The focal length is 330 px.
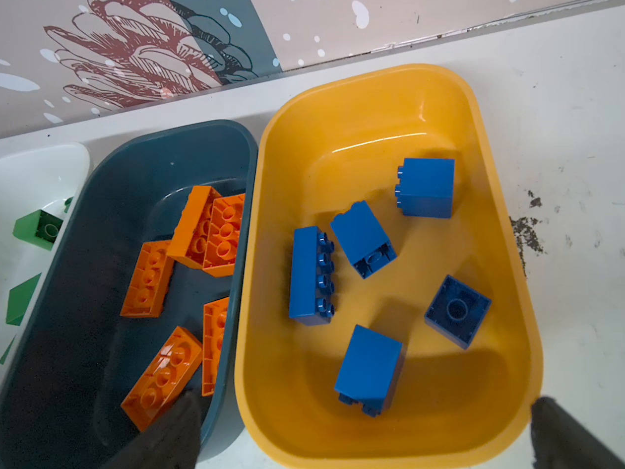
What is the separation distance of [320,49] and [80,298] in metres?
0.337

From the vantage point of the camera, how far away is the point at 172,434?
0.293ft

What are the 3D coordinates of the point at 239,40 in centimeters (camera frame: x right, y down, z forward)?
(-8.4, -21.8, 41.1)

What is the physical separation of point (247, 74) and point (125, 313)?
11.70 inches

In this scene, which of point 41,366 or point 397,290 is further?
point 41,366

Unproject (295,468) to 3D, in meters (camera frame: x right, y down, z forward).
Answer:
(-0.006, 0.106, 0.169)

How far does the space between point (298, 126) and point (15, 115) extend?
1.683 feet

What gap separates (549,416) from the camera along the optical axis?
7.8 cm

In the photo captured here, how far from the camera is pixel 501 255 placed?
0.178 metres

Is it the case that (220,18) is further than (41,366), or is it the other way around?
(220,18)

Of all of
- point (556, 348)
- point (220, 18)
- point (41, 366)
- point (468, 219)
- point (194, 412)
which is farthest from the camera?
point (220, 18)

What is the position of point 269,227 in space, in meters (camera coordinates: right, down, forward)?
(-0.029, -0.005, 0.250)

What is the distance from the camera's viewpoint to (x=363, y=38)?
379mm

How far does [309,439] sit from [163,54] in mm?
443

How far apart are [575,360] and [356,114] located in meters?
0.232

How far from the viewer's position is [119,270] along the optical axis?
33.5 centimetres

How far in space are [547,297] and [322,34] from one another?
0.348 m

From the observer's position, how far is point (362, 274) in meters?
0.250

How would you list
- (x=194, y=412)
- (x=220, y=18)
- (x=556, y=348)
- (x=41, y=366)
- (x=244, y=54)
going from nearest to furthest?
(x=194, y=412), (x=556, y=348), (x=41, y=366), (x=220, y=18), (x=244, y=54)

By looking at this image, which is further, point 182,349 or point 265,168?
point 182,349

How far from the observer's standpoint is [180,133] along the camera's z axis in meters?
0.309

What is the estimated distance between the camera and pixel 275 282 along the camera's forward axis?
245 mm

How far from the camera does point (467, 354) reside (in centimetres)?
21.1
